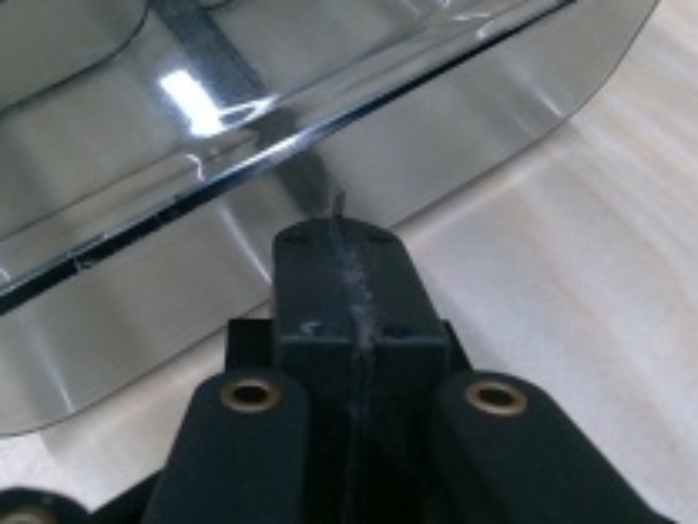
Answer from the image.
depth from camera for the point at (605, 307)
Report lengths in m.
0.130 metres.

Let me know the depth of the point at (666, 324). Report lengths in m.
0.129 metres.

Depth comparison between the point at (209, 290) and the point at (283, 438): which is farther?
The point at (209, 290).

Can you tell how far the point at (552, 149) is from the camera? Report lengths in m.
0.142 metres.

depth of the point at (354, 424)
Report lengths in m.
0.075 metres.

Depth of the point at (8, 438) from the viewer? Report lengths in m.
0.112 metres.

